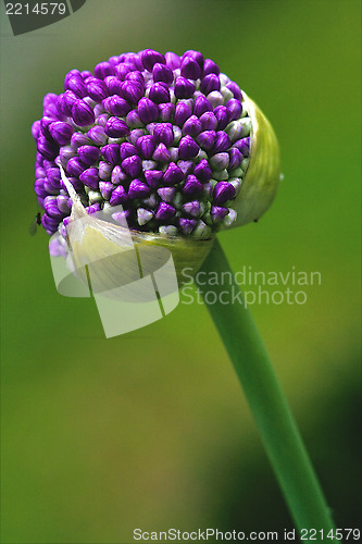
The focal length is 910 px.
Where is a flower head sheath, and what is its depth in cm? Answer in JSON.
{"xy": [154, 147], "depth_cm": 18.2}
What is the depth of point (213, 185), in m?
0.19
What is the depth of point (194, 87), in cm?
18.7
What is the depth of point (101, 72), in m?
0.19
